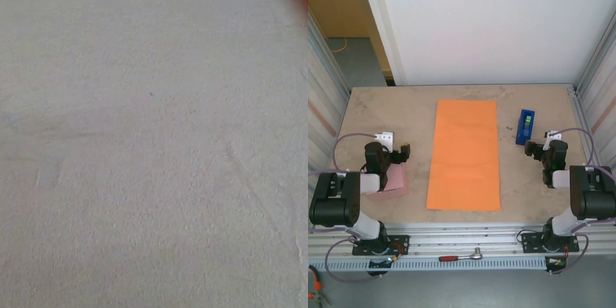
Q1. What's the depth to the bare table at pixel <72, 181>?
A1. about 19.9 cm

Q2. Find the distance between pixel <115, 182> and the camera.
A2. about 20.0 cm

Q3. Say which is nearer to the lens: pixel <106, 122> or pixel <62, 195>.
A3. pixel <62, 195>

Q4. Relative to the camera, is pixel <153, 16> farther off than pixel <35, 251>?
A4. yes

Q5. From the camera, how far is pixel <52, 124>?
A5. about 22.0 cm

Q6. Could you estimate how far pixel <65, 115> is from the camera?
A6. about 22.5 cm

